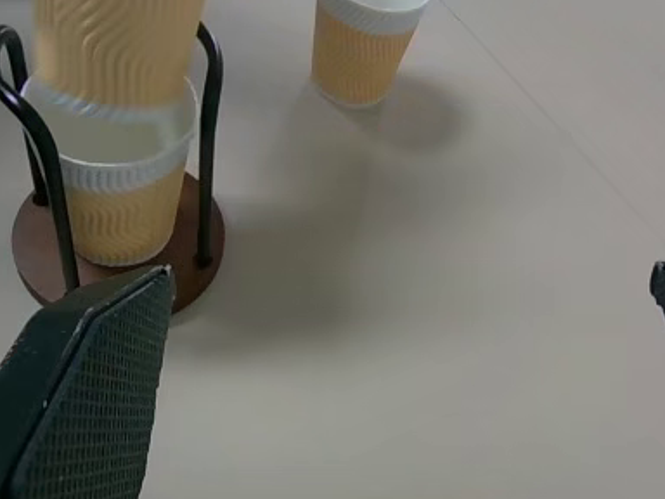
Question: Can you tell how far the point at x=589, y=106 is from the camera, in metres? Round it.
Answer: About 0.51 metres.

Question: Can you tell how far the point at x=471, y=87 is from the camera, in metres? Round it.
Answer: About 0.49 metres.

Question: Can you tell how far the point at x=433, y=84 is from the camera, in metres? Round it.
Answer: About 0.49 metres.

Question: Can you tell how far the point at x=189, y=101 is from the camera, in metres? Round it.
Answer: About 0.29 metres.

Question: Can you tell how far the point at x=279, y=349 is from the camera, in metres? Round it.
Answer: About 0.34 metres.

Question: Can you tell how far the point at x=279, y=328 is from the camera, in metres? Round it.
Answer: About 0.35 metres.

